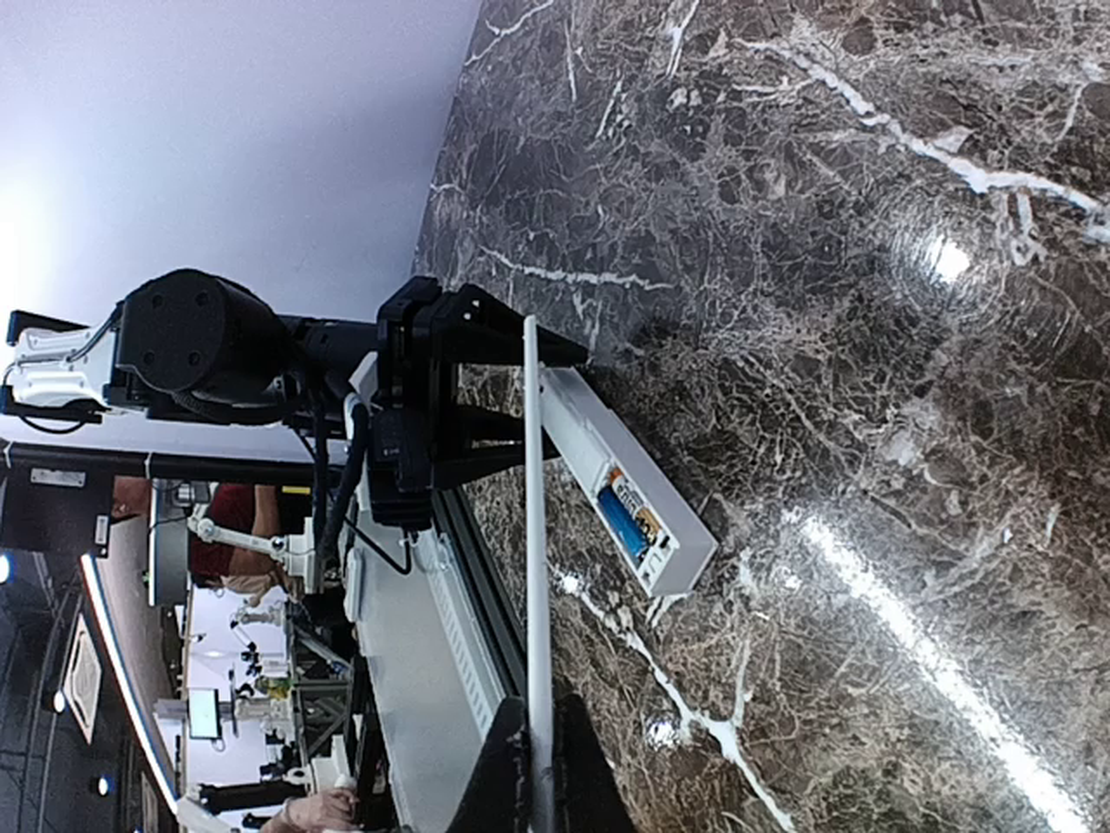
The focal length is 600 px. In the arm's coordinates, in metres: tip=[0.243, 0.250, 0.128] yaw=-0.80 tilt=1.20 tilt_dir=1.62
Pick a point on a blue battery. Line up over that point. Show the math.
Blue battery: pixel (614, 512)
Spot straight below the gripper: (900, 629)
Offset right in the picture ≈ -0.122 m
Offset up in the picture ≈ 0.045 m
Picture right, in the arm's axes = (cos(yaw), sin(yaw)) = (cos(-0.80), sin(-0.80)) = (0.697, -0.717)
Picture up, in the arm's axes = (-sin(yaw), cos(yaw)) = (0.717, 0.697)
Move = offset right × picture right + offset up × picture up = -0.122 × (0.697, -0.717) + 0.045 × (0.717, 0.697) = (-0.053, 0.119) m
Target = tip + move = (0.243, 0.250) + (-0.053, 0.119) = (0.190, 0.369) m
Distance to move = √((-0.053)² + 0.119²) = 0.130 m
Already lined up (within 0.02 m)? 0.130 ≥ 0.02, so no
